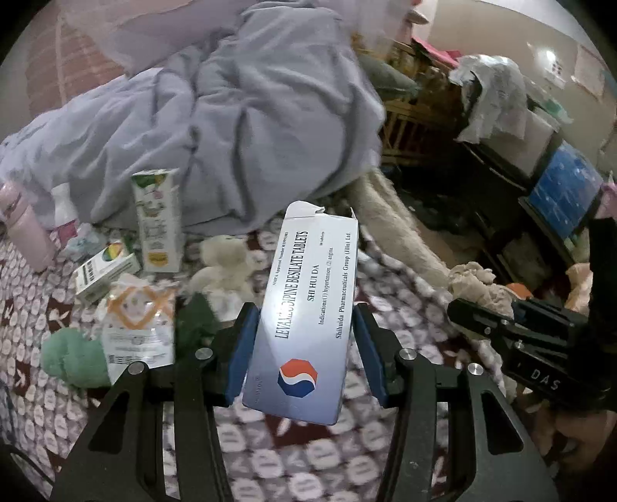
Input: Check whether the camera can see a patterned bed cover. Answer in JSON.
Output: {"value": true}
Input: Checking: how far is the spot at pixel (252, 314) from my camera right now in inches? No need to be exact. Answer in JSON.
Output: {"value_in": 4}
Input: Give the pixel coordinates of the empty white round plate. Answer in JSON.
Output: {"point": null}
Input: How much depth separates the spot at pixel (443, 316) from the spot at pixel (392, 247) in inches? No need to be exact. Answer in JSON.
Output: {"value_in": 2}
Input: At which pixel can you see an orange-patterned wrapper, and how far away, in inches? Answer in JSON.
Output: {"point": [137, 328], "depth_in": 7}
